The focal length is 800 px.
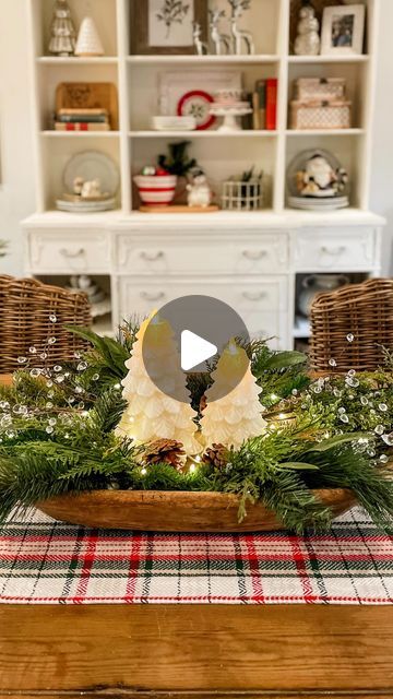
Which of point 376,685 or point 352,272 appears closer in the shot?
point 376,685

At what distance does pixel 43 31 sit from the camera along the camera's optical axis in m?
3.55

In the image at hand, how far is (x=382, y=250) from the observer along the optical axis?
3811 mm

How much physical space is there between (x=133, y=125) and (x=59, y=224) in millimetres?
682

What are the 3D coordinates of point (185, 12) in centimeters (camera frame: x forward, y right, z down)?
(353, -5, -148)

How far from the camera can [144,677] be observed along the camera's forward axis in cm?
86

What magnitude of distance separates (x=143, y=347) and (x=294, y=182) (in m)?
2.72

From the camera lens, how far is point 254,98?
3529mm

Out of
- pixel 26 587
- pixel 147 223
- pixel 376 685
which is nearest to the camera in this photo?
pixel 376 685

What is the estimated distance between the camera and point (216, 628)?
938mm

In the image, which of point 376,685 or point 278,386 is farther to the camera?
point 278,386

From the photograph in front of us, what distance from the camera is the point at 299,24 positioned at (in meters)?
3.47

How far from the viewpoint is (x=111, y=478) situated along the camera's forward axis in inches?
43.9

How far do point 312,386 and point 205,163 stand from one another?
2.59 m

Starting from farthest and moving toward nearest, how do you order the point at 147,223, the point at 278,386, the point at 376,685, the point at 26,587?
the point at 147,223
the point at 278,386
the point at 26,587
the point at 376,685

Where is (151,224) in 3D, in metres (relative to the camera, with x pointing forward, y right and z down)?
(3.29, -0.19, -0.51)

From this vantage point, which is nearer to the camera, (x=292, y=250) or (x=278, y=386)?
(x=278, y=386)

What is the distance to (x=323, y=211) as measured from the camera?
139 inches

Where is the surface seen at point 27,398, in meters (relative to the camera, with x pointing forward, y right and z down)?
(1.31, -0.28, 0.08)

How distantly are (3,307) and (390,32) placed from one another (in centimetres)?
246

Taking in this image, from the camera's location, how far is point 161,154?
3719 millimetres

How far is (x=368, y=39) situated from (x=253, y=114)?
57cm

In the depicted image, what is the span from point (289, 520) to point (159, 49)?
294 cm
